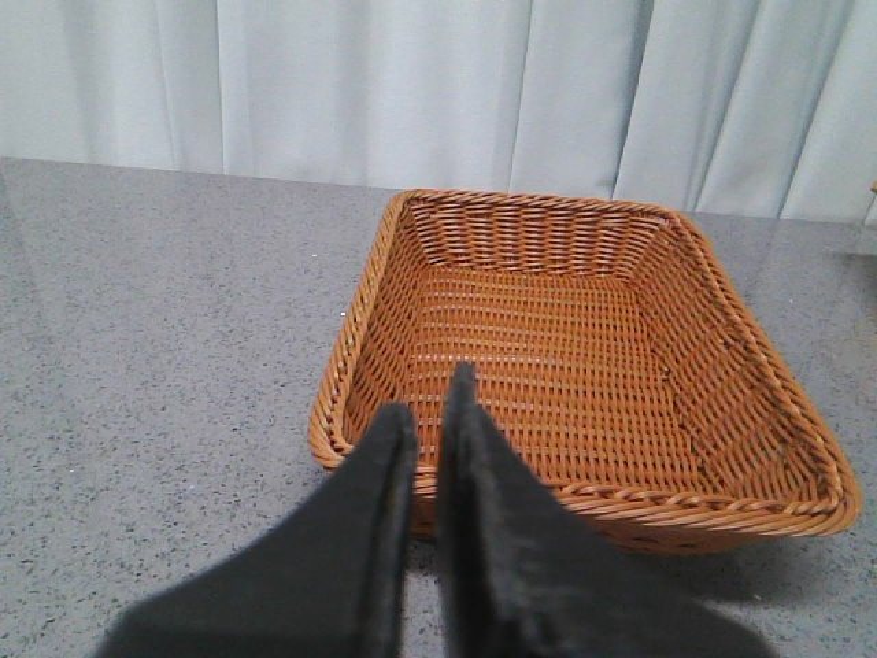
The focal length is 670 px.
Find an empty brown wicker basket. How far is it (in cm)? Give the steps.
Pixel: (356, 317)
Edge pixels: (332, 352), (801, 388)
Span in pixels = sqrt((801 - 332)**2 + (388 - 352)**2) = 470 px
Physical span ~ 24.3 cm
Distance from the camera = focal length * physical span / span in pixels = 670 * 24.3 / 470 = 34.6 cm
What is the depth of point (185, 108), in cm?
71.6
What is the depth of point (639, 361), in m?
0.462
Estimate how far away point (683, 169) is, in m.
0.727
